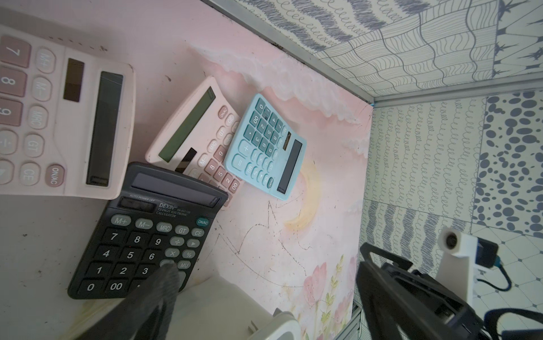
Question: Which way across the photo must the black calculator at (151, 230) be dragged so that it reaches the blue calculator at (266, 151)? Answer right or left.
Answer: Right.

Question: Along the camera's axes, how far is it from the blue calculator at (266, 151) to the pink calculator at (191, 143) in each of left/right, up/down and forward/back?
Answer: 91 mm to the left, 4 mm up, 76 mm back.

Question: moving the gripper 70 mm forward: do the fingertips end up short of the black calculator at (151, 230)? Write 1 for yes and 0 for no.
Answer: 1

